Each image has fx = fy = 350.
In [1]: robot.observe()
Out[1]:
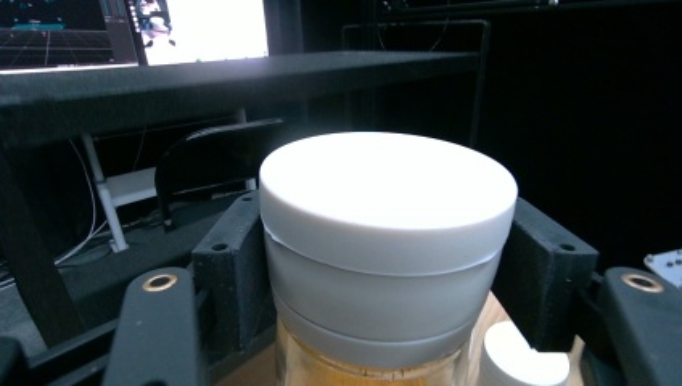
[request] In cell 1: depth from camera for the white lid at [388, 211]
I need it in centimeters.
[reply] Around 6.5 centimetres
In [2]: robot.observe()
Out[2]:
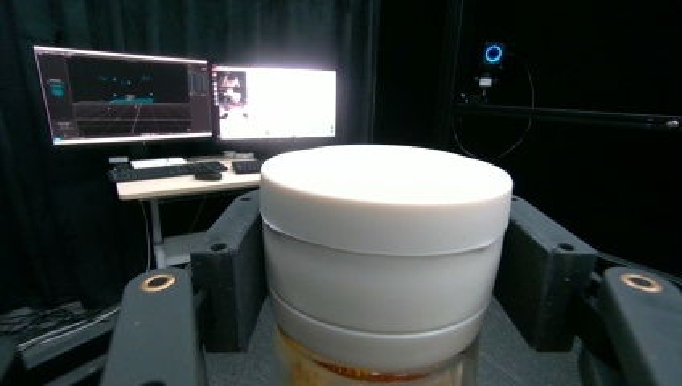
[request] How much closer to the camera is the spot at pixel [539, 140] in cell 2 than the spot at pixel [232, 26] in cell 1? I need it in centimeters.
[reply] 72.9 centimetres
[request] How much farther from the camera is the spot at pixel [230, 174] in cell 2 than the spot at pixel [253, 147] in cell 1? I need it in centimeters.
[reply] 50.0 centimetres
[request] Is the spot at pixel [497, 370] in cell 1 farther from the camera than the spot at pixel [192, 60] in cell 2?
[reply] No
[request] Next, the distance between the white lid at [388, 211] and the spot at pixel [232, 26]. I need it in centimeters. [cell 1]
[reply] Around 209.3 centimetres
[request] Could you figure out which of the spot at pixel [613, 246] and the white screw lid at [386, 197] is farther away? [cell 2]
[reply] The spot at pixel [613, 246]
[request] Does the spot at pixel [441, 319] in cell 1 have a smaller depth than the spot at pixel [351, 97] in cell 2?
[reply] Yes
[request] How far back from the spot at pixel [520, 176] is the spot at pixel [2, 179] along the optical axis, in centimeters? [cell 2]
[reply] Around 21.1 centimetres
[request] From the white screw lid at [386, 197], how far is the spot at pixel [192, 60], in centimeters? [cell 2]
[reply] Around 179.2 centimetres
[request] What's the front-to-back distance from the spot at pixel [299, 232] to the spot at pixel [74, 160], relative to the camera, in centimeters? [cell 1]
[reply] Around 161.9 centimetres
